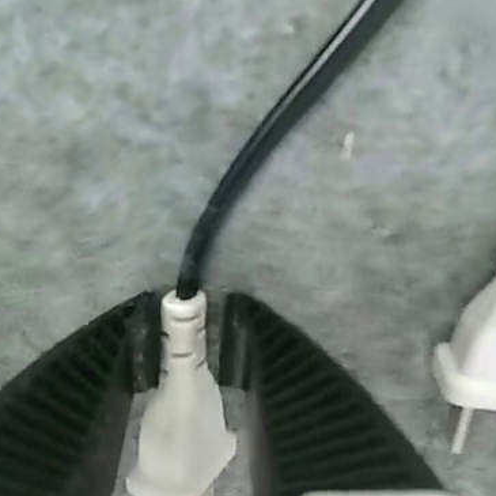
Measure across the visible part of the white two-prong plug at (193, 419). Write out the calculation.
Actual span ≈ 1.8 cm
Endpoints: (145, 410), (227, 426)
Apparent span = √((227 - 145)² + (426 - 410)²) = 84 px
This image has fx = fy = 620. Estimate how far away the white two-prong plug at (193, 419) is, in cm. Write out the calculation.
Depth = focal length · actual span / apparent span = 620 · 1.8 / 84 = 13.3 cm
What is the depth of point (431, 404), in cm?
13.6
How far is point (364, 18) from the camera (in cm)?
9.8
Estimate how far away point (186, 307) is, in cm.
12.3
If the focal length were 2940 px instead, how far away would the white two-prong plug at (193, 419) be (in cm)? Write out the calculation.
Depth = focal length · actual span / apparent span = 2940 · 1.8 / 84 = 63.0 cm
